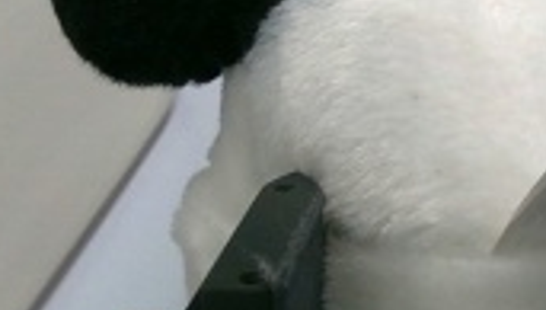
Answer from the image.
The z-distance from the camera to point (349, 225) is 111 millimetres.
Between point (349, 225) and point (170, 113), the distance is 300 millimetres.
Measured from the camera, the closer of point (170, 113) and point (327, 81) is point (327, 81).
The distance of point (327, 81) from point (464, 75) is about 23 millimetres.
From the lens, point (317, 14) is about 121 millimetres away.
